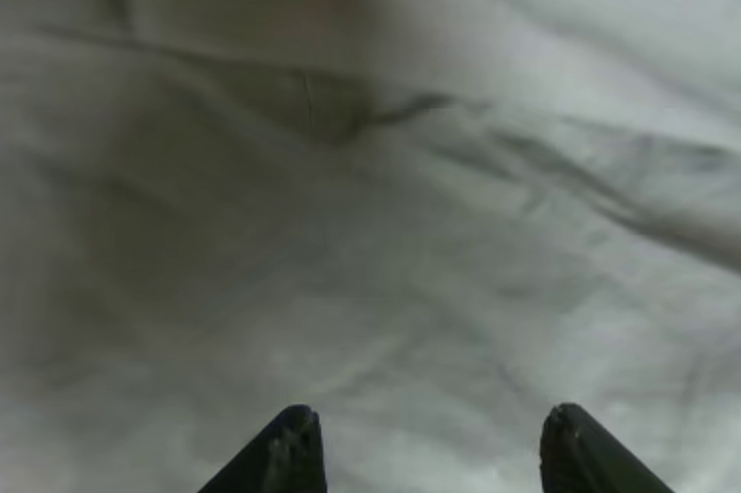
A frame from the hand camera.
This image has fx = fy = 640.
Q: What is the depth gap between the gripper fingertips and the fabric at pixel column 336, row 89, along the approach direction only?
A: 9.7 centimeters
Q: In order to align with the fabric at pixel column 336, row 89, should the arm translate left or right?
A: left
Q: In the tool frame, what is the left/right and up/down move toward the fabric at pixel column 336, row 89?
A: left: 2.6 centimeters, up: 2.6 centimeters
